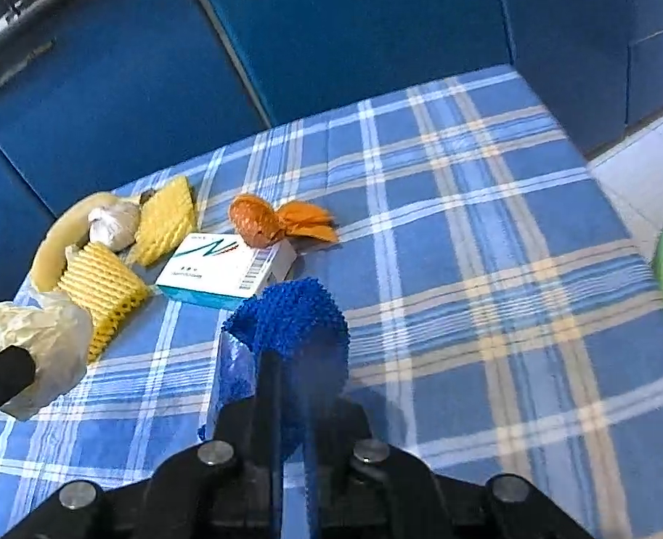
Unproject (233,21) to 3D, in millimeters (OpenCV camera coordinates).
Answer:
(-130, -343, 538)

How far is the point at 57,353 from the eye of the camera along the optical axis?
0.162 m

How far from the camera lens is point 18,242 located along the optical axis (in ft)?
2.044

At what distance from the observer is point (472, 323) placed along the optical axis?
8.58 inches

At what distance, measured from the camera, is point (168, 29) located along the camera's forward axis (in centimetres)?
51.6

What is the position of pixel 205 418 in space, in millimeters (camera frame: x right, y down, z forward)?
(-70, 84, 234)

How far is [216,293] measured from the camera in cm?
27.3

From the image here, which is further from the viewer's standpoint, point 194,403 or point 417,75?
point 417,75

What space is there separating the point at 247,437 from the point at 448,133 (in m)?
0.302

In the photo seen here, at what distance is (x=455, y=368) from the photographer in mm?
206

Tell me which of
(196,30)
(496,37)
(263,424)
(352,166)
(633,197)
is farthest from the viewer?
(633,197)

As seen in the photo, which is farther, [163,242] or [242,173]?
[242,173]

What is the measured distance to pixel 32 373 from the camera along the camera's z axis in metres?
0.153

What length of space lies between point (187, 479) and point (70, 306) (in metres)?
0.142

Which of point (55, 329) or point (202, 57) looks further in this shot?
point (202, 57)

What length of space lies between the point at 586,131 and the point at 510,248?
89.2 centimetres

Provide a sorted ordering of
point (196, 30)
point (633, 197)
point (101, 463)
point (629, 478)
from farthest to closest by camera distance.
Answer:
point (633, 197), point (196, 30), point (101, 463), point (629, 478)

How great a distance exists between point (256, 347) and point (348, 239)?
0.170 metres

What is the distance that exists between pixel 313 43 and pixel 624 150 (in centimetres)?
87.9

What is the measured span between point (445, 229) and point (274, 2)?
0.466 metres

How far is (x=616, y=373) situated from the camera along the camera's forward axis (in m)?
0.172

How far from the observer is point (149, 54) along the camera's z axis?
529mm

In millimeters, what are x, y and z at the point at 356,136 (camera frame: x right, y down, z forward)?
(23, -113, 369)
